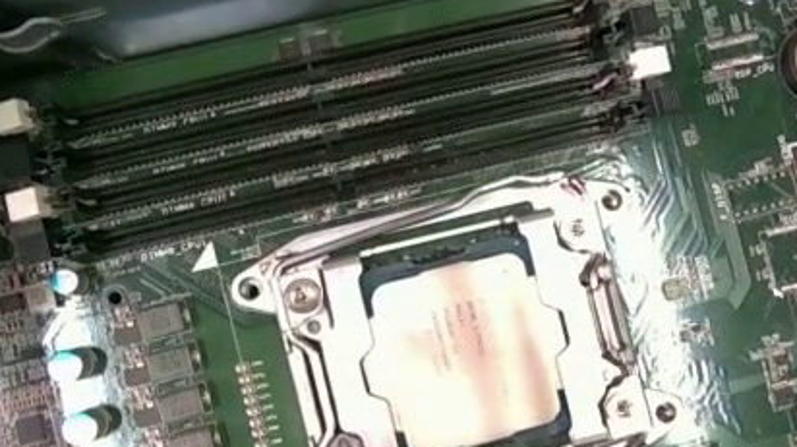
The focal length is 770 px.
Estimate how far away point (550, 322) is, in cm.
19.0
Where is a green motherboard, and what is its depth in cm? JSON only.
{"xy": [600, 204], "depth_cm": 19.7}
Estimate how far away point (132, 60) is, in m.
0.190
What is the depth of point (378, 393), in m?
0.185
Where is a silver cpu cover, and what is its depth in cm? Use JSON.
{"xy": [480, 345], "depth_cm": 18.6}
